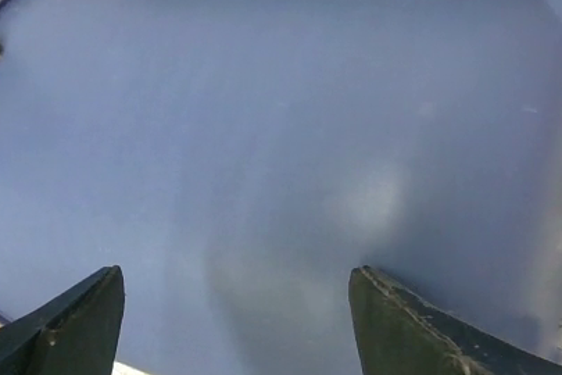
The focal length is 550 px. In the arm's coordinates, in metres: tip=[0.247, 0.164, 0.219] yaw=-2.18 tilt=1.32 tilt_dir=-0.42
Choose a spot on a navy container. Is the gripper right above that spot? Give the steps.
Navy container: pixel (239, 135)
Going straight down, the gripper lands at: (278, 290)
Error right in the image ≈ -0.005 m
Error up in the image ≈ 0.049 m
Image right, in the arm's axes = (cos(yaw), sin(yaw)) = (cos(-2.18), sin(-2.18)) = (-0.572, -0.820)
Image up, in the arm's axes = (-sin(yaw), cos(yaw)) = (0.820, -0.572)
Move = error right × image right + error up × image up = -0.005 × (-0.572, -0.820) + 0.049 × (0.820, -0.572) = (0.043, -0.024) m
Target = tip + move = (0.247, 0.164) + (0.043, -0.024) = (0.290, 0.140) m
Distance to move = √(0.043² + (-0.024)²) = 0.049 m
Lined up (within 0.02 m)? 0.049 ≥ 0.02, so no
